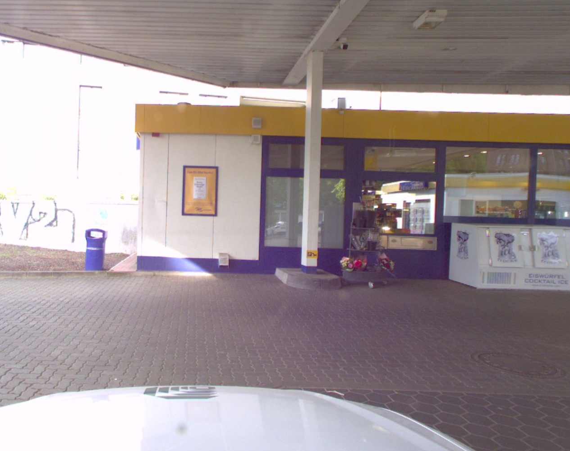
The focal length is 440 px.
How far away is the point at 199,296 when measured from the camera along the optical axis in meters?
7.21

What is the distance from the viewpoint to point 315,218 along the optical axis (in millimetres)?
8790

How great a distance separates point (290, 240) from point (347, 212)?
1.32 meters

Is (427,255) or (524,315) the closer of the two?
(524,315)

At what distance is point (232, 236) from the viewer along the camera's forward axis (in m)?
9.37

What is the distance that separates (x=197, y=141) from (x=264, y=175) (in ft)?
5.23

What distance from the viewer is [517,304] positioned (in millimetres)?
8253

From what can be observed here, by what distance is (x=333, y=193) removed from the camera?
9.91 metres

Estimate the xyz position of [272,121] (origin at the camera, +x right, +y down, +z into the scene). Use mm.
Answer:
(-339, -2169, 9426)

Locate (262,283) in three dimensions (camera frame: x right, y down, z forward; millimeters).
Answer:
(-501, 1081, 8444)

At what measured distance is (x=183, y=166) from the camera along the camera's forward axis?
908cm

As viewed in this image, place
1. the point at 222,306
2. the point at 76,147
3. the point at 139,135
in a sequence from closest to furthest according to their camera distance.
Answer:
the point at 222,306, the point at 139,135, the point at 76,147

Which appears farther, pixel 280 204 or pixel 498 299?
pixel 280 204

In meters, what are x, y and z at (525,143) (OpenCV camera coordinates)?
(4.76, -1.70, 10.69)

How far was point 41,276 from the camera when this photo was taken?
842cm

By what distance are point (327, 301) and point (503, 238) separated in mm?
4084

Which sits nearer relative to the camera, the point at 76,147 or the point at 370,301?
the point at 370,301

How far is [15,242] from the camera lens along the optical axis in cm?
1575

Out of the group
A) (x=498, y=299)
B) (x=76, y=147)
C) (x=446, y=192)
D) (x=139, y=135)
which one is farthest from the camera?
(x=76, y=147)

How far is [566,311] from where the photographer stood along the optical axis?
7984 mm

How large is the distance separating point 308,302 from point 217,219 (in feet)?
10.0

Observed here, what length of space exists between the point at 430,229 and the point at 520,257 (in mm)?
1583

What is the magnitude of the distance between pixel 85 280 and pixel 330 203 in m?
5.40
